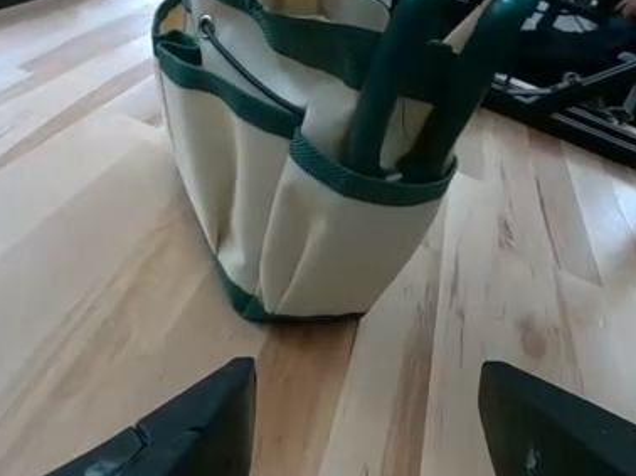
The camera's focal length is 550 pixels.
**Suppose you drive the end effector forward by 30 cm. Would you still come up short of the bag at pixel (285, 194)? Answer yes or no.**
No

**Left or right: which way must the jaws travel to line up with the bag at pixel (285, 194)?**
Left

